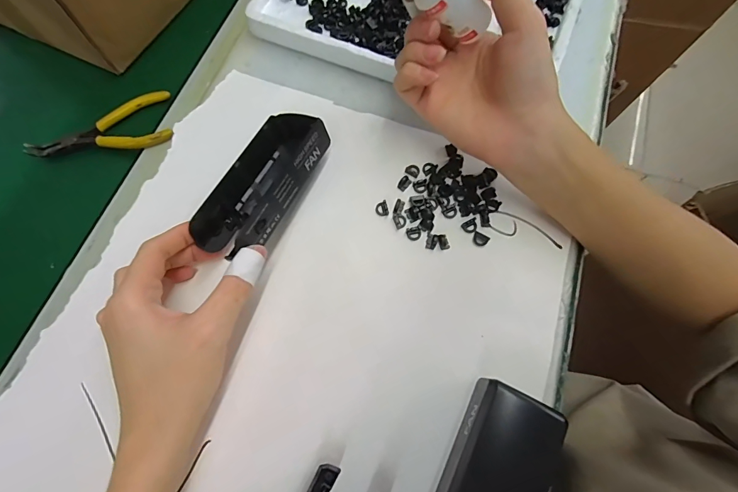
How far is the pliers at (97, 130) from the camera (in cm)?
30.2
